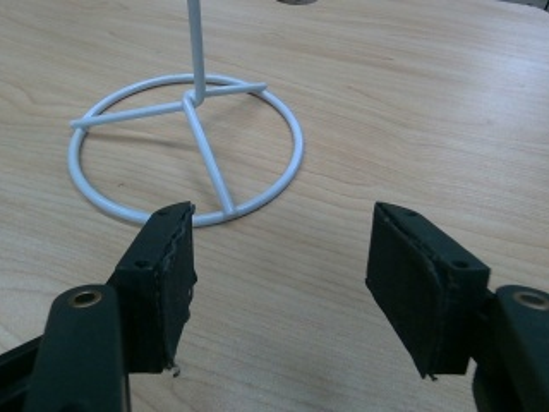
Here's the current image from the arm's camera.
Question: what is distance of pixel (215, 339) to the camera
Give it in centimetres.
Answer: 14.0 centimetres

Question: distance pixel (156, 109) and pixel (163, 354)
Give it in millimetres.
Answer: 160 millimetres

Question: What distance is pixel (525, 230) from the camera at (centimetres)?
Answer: 18.9 centimetres

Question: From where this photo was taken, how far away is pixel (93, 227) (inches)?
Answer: 6.7 inches

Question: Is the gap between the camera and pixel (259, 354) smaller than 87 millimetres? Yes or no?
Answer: No

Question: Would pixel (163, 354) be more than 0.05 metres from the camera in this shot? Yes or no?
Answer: Yes

